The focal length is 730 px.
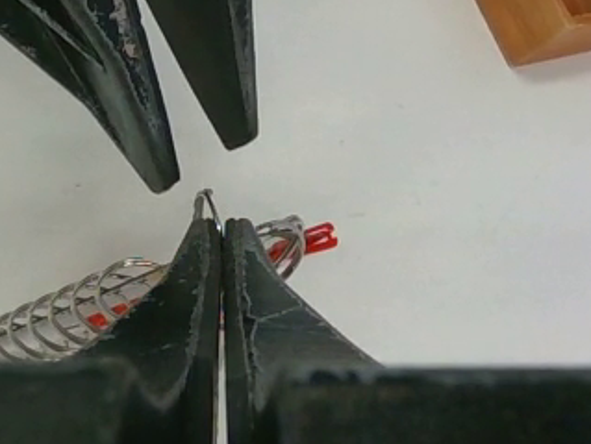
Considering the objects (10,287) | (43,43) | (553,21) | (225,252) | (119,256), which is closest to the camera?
(225,252)

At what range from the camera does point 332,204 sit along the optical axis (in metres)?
0.350

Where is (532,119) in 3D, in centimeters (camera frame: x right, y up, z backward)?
(13.8, 6.1, -43.2)

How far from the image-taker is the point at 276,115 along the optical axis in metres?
0.351

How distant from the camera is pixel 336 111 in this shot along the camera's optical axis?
369mm

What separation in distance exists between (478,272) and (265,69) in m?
0.149

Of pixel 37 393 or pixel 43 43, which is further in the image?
pixel 43 43

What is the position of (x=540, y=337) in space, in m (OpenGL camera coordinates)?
(0.122, -0.057, -0.383)

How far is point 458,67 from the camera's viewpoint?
1.370 ft

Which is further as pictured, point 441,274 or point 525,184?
point 525,184

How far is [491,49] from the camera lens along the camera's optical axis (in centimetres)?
43.5

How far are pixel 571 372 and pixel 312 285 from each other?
29.6 centimetres

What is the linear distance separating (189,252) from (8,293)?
0.582 ft

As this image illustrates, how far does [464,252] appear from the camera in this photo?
0.378m

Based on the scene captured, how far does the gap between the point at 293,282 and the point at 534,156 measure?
178 millimetres

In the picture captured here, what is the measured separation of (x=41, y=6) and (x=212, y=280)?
7.8 centimetres

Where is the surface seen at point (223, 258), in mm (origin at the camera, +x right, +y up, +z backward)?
(-12, -6, -121)

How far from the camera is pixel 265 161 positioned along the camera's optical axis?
1.118 feet

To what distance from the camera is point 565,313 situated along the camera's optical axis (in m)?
0.396

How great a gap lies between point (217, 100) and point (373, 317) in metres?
0.190

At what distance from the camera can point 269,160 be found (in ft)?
1.121

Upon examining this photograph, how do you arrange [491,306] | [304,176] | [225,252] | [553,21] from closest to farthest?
[225,252] → [304,176] → [491,306] → [553,21]

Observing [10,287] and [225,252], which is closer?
[225,252]
